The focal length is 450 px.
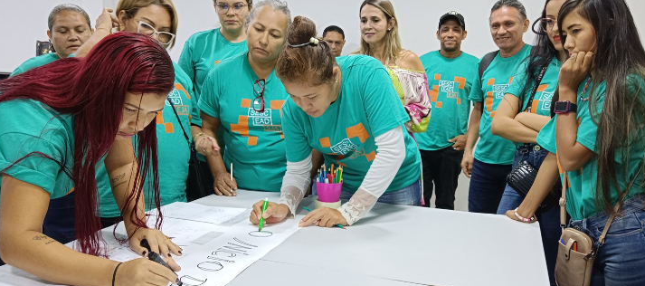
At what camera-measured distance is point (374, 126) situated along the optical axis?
4.71ft

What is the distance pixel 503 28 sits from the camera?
249 cm

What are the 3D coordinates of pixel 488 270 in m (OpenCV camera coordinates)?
(0.40, 0.30, 1.06)

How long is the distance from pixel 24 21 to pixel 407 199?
5189 mm

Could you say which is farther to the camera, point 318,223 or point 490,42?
point 490,42

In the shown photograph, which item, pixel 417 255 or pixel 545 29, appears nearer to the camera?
pixel 417 255

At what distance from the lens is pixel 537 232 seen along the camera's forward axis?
4.45 ft

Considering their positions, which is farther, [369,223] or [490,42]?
[490,42]

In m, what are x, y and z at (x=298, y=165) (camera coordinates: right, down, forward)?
(-0.09, 0.08, 1.60)

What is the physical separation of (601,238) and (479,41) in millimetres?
2651

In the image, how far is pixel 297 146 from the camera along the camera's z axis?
5.18 feet

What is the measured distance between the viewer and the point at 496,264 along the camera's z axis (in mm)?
1096

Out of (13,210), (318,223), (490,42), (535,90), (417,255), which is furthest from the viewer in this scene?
(490,42)

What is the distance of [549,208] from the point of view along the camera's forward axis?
1501 millimetres

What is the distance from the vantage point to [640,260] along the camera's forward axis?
3.67 feet

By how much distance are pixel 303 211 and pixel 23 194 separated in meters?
0.87

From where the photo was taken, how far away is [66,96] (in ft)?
3.10

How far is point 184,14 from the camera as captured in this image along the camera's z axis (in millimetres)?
4417

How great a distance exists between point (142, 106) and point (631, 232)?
1.23 m

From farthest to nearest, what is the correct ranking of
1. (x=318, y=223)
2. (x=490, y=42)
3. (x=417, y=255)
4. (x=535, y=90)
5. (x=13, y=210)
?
(x=490, y=42), (x=535, y=90), (x=318, y=223), (x=417, y=255), (x=13, y=210)

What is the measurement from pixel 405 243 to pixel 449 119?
2129mm

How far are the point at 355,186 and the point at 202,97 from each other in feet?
2.58

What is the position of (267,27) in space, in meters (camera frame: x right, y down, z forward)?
(-0.22, -0.46, 1.79)
